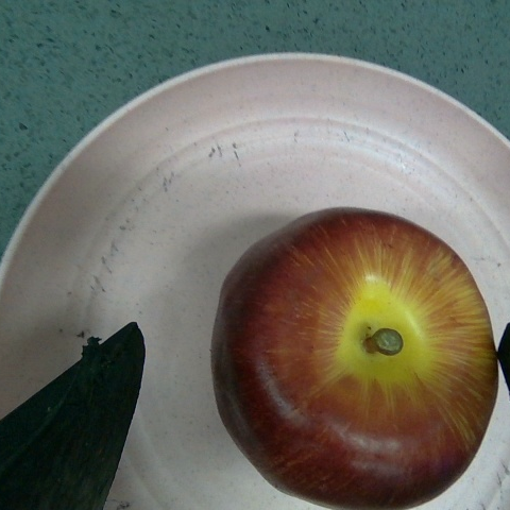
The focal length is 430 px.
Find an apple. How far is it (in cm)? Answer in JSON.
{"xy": [354, 356], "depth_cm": 9.4}
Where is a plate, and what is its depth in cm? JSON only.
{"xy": [204, 203], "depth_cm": 16.6}
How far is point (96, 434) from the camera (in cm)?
7.8
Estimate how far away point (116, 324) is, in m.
0.150
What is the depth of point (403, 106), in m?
0.179
